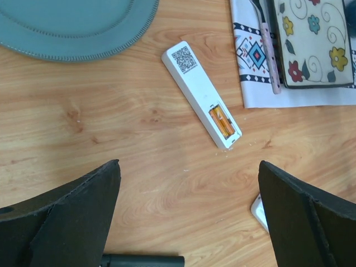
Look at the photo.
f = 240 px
The direct distance between the surface at [122, 140] and the slim white remote located at [201, 94] works out to 4.5 inches.
Of the two, the surface at [233, 72] and the slim white remote located at [201, 94], the farther is the surface at [233, 72].
Measured in 3D, the distance from the surface at [9, 223] to the surface at [172, 183] is 9.9 inches.
Measured point to point, the surface at [233, 72] and the surface at [223, 115] are 3.1 inches apart.
When the surface at [9, 223] and the surface at [172, 183] are compared by distance to the camera, the closer is the surface at [9, 223].
